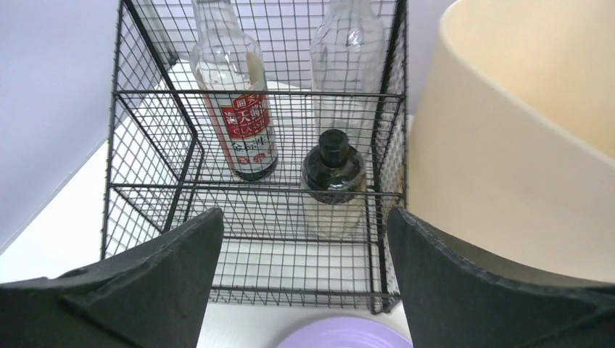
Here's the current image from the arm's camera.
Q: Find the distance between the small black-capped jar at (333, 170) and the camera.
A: 267 mm.
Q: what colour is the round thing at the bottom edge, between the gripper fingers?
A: It's purple.
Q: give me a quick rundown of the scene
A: A black wire rack holding glass bottles and a small dark-topped container stands on a white surface. Two dark gripper fingers reach in from the lower left and right. A big cream-coloured curved object is on the right, and part of a round item shows at the bottom edge.
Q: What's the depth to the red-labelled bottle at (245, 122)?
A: 312 mm.
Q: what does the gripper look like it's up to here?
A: It seems to be reaching toward the wire rack, maybe to pick or place an item there.
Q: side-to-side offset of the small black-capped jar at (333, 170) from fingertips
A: 23 mm right.
